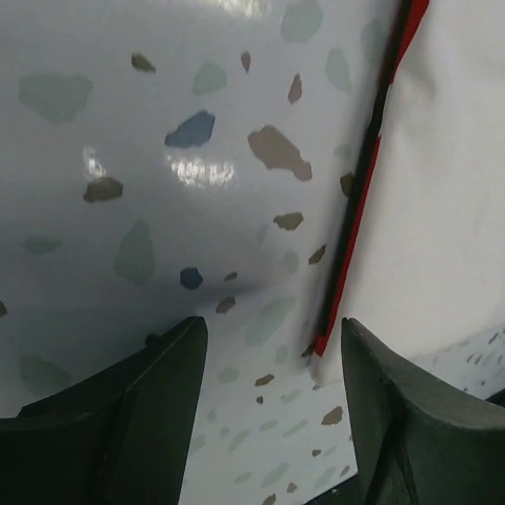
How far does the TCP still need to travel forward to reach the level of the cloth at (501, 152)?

78 millimeters

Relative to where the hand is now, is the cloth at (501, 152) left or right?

Right

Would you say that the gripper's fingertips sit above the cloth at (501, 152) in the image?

No

